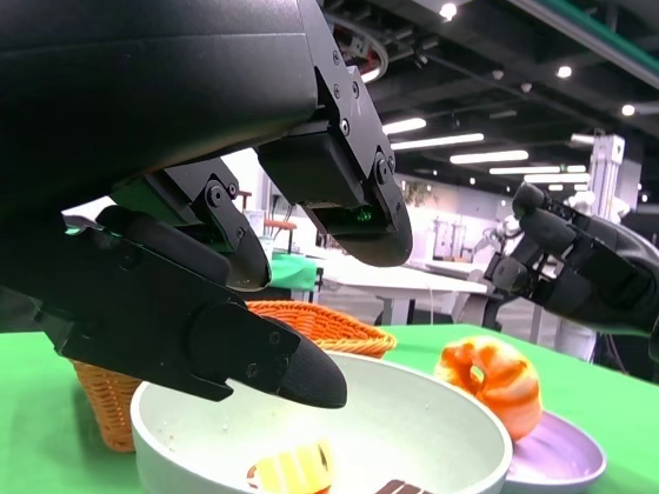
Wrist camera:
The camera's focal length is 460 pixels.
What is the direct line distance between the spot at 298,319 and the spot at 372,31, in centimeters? I get 489.8 cm.
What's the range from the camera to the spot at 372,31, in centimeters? The camera is 483.0 cm from the spot at 372,31.
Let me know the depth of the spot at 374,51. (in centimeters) Looks like 518.5 cm.
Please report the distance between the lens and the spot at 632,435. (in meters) The camera is 0.498 m from the spot at 632,435.
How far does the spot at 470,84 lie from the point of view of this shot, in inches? The spot at 470,84 sits about 213.6 in away.
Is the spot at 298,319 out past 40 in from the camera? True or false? false
